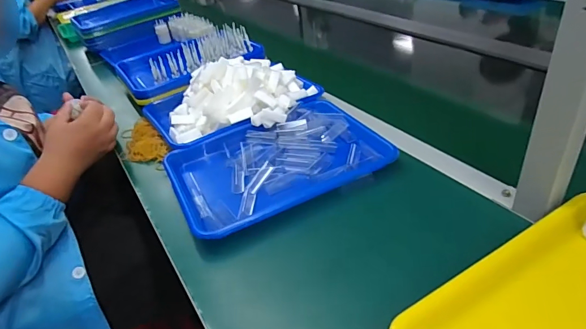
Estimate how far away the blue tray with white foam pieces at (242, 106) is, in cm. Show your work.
Opposite edges: (148, 119), (312, 83)
Physical span ~ 34.9 cm
Span in the image = sqrt((312 - 148)**2 + (119 - 83)**2) = 168 px
Focal length ~ 400 px
Depth = focal length * physical span / span in the image = 400 * 34.9 / 168 = 83.1 cm
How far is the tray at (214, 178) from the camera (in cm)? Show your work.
Opposite edges: (191, 232), (396, 146)
Physical span ~ 36.9 cm
Span in the image = sqrt((396 - 191)**2 + (232 - 146)**2) = 222 px
Depth = focal length * physical span / span in the image = 400 * 36.9 / 222 = 66.5 cm
